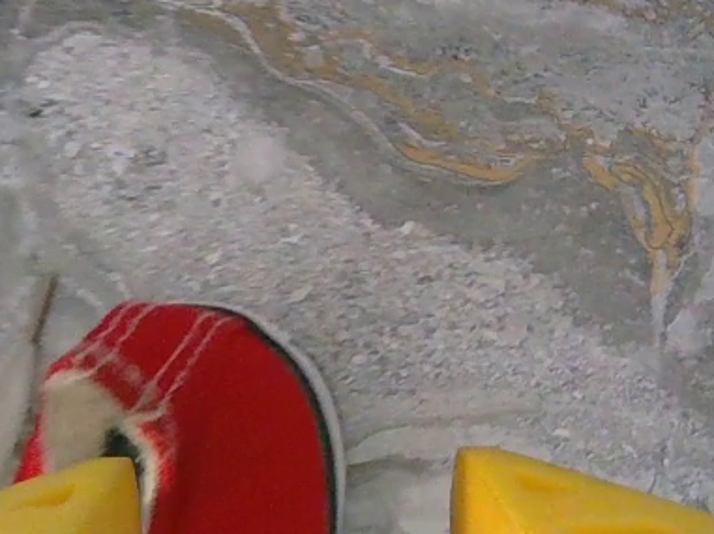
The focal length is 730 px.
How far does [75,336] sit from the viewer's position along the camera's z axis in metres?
0.174

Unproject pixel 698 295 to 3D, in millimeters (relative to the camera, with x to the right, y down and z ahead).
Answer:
(78, 6, 177)

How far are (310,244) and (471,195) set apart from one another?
1.59 inches

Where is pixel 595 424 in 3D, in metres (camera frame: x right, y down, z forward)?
(0.054, 0.035, 0.175)

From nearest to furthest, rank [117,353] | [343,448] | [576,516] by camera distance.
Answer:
[576,516], [117,353], [343,448]

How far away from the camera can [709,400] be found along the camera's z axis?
0.575ft

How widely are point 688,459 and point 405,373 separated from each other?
0.215 ft

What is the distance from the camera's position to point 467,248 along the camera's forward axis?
0.177 metres

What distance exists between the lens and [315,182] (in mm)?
177

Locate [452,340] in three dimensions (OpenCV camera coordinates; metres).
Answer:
(0.022, 0.017, 0.175)

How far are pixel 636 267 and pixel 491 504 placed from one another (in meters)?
0.112

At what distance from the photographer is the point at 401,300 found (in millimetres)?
176

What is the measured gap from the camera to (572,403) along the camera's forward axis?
175 millimetres

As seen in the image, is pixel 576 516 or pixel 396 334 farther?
pixel 396 334

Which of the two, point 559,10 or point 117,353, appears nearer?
point 117,353

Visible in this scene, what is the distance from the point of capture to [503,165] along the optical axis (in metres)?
0.178

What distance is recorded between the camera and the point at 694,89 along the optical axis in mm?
180

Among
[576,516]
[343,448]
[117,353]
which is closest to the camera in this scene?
[576,516]

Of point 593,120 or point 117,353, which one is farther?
point 593,120

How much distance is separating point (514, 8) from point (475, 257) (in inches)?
2.48

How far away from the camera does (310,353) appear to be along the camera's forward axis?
0.175 metres

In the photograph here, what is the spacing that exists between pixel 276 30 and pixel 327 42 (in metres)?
0.013

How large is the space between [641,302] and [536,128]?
0.047 metres
